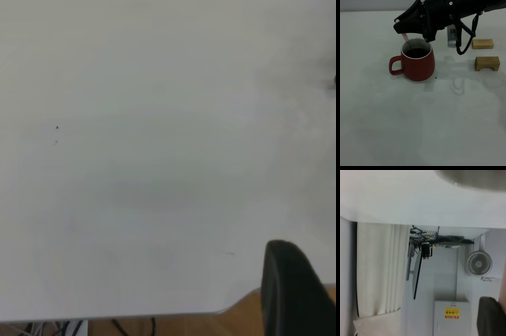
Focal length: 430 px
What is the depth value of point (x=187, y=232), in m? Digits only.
0.492

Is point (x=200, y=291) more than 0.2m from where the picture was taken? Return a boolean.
True

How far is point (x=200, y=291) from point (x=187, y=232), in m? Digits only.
0.067

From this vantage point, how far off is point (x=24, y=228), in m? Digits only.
0.492

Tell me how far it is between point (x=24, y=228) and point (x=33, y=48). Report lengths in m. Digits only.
0.270

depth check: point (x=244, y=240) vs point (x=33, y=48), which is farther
point (x=33, y=48)

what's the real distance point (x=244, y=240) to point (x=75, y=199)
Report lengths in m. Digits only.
0.203

